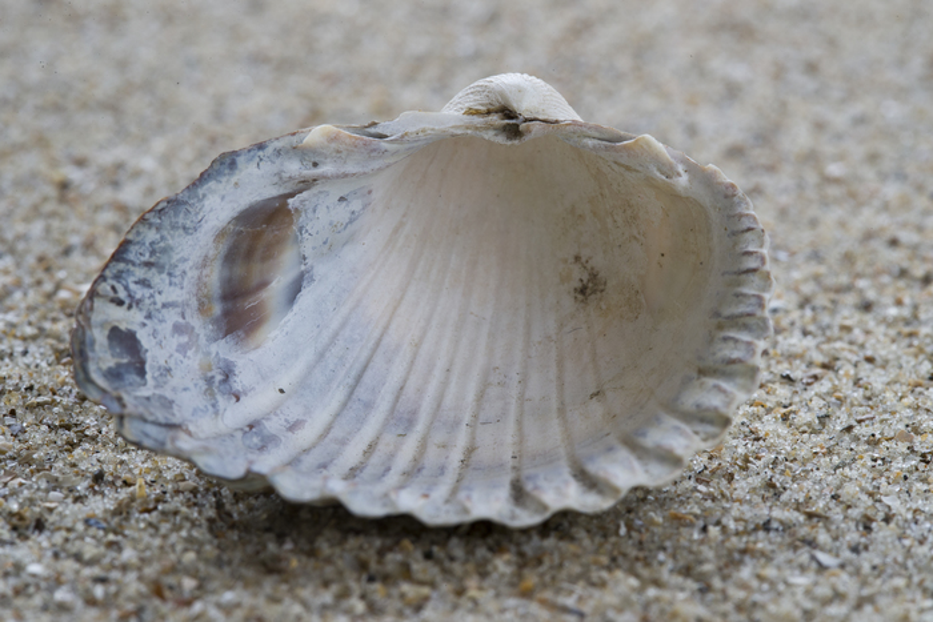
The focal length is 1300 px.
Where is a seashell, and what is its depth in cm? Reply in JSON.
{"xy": [435, 314], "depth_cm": 7.4}
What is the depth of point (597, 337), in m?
0.072
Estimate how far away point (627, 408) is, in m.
0.067
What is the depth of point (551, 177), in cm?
7.6
